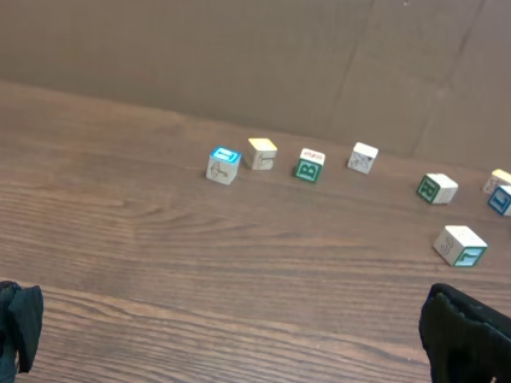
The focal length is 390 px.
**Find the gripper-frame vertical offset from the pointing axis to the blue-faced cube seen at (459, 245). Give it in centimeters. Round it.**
It's 17 cm down.

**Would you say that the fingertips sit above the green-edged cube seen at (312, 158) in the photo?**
No.

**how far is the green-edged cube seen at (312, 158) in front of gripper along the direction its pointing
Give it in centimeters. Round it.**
That'd be 38 cm.

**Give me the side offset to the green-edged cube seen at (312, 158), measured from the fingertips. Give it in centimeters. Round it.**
Maybe 12 cm to the right.

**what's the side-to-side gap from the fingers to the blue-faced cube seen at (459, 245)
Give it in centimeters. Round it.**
It comes to 25 cm to the right.

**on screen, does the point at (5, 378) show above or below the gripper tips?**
The point at (5, 378) appears below the gripper tips in the photo.

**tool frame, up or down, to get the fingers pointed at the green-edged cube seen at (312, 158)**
It's down.

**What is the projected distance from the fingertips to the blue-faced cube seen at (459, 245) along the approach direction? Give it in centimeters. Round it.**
Close to 25 cm.

